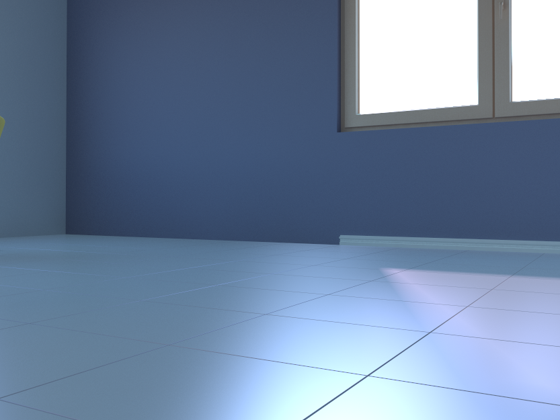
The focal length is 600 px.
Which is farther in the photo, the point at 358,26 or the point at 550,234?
the point at 358,26

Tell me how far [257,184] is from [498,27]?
1775 mm

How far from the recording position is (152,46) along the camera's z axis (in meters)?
4.52

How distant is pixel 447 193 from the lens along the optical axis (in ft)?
11.3

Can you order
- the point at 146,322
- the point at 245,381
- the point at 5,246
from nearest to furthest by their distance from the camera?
the point at 245,381
the point at 146,322
the point at 5,246

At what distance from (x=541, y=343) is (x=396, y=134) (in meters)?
2.57

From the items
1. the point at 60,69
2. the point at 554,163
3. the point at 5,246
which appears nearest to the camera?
the point at 554,163

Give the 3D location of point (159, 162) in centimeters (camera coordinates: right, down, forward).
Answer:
(-91, -36, 449)

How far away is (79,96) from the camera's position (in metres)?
4.91

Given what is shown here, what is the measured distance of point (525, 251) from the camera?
3242 mm

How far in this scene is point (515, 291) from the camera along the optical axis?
179 cm

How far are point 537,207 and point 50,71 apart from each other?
381cm

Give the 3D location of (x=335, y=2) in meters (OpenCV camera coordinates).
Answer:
(0.35, -1.33, 3.78)

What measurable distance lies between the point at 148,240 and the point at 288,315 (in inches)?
117

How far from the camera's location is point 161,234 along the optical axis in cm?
449

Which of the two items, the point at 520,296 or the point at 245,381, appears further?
the point at 520,296

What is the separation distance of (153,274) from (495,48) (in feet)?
7.68

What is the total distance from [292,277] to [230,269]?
1.15 feet

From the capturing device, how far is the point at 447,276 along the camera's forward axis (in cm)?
216

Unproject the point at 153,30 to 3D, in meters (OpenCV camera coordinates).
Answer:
(-0.97, -1.37, 4.51)

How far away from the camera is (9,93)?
14.8ft

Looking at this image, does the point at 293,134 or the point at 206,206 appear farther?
the point at 206,206

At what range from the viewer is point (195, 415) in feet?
2.42
